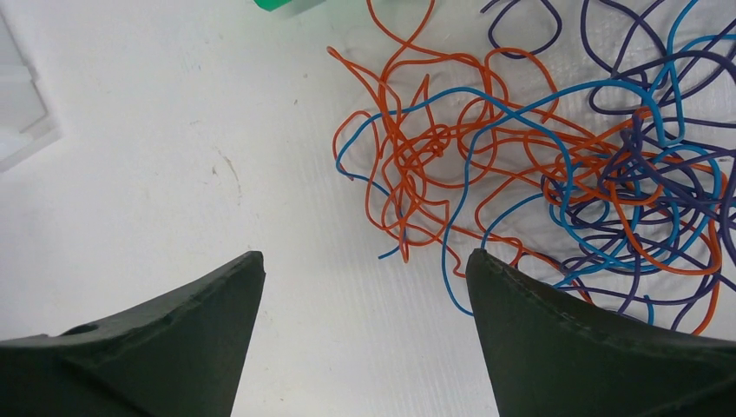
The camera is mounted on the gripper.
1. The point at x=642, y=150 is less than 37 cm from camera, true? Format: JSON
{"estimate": true}
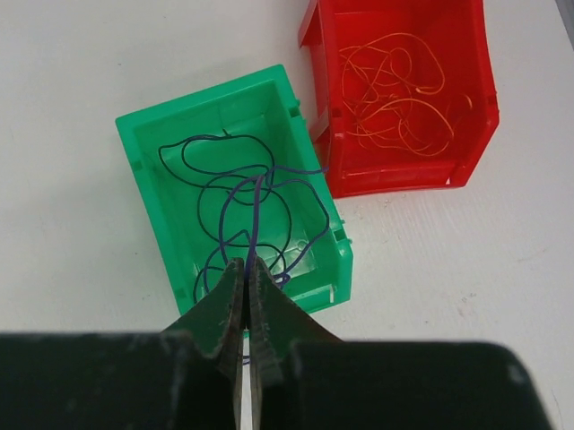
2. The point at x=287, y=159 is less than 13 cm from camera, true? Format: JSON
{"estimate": false}
